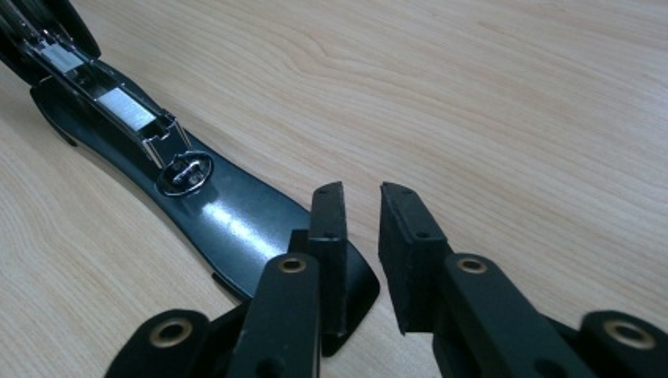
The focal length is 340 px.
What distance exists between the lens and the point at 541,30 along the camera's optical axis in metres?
0.263

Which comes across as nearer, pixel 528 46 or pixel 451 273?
pixel 451 273

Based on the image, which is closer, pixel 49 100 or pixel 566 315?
pixel 566 315

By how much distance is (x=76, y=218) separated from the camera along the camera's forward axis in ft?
0.580

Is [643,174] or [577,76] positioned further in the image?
[577,76]

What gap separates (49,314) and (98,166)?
8.3 centimetres

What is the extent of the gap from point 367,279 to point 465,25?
227 millimetres

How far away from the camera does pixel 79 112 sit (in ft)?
0.629

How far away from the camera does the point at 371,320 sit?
0.145 m

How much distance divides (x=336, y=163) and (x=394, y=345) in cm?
9.9

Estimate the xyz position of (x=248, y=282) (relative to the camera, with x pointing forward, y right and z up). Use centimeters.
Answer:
(14.1, -3.5, -3.9)

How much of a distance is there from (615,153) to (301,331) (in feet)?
0.725

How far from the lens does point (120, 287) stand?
0.508ft

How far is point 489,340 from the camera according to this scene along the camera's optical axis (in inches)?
1.97

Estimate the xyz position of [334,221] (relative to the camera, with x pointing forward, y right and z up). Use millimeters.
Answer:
(83, 0, -8)

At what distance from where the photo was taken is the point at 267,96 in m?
0.227

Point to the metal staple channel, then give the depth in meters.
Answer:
(118,106), 0.163 meters

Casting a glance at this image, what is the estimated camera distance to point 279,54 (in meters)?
0.254
